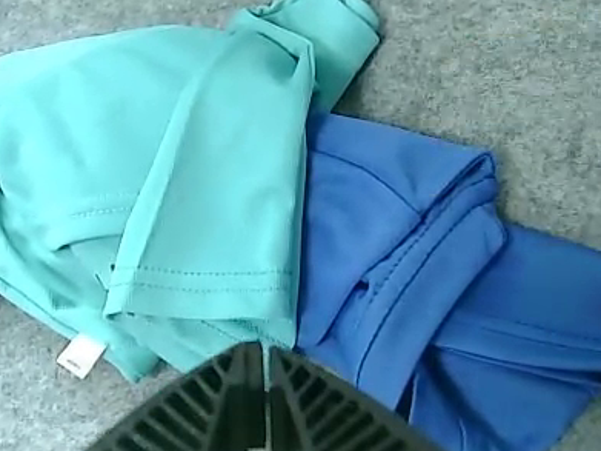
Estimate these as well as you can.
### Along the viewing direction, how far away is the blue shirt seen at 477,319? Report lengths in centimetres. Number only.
24.4

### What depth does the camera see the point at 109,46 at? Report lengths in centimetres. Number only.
30.1

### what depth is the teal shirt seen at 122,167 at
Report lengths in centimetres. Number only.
27.6

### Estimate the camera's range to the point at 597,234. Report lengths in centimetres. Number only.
25.6

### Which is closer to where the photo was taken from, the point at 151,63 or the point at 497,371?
point at 497,371

